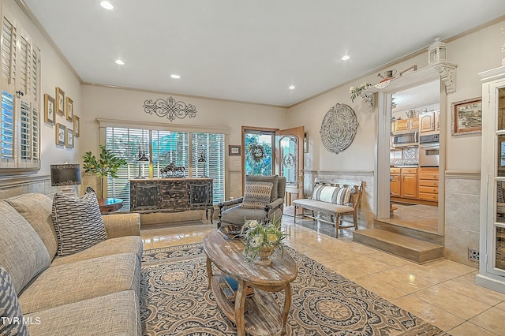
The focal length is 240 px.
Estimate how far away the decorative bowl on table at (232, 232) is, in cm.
245.7
